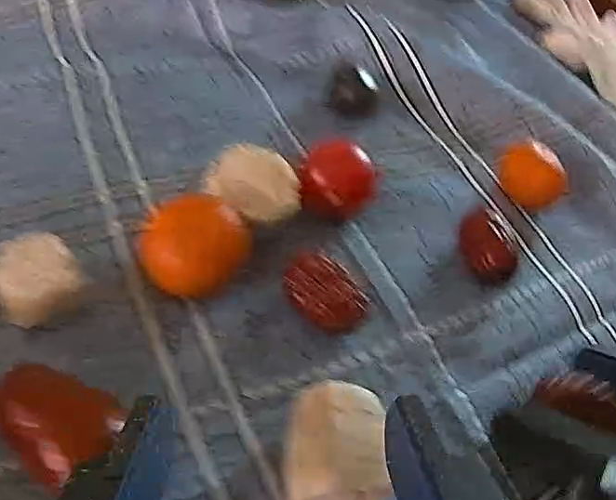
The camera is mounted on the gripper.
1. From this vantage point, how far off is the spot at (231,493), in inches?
5.5 in.
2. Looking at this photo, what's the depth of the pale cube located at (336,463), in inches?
5.2 in.
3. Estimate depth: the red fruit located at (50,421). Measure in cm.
11.8 cm.
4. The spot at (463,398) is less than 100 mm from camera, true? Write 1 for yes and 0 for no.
0
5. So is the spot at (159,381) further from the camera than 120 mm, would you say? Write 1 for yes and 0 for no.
1
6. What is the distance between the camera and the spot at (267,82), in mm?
261 mm.
